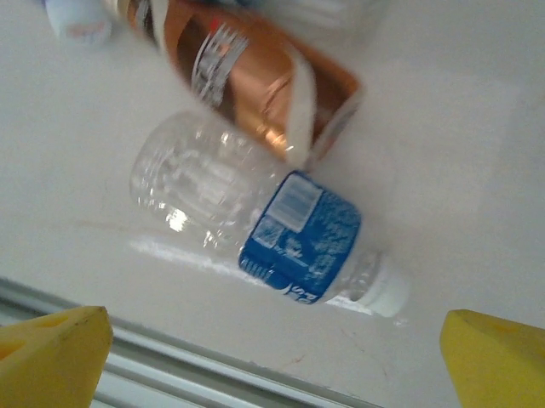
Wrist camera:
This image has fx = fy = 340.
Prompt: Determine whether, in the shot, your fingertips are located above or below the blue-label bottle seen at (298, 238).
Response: In the shot, the fingertips are below the blue-label bottle seen at (298, 238).

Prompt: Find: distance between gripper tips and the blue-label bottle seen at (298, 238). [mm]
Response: About 71mm straight-line.

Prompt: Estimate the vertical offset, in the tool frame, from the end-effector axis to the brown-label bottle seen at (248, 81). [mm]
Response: It's 53mm up in the gripper's frame.

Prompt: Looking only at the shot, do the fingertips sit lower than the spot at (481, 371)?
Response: No.

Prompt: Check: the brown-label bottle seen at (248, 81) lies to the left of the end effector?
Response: Yes

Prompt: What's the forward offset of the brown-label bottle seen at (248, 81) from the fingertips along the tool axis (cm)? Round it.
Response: Roughly 10cm ahead of the tips.

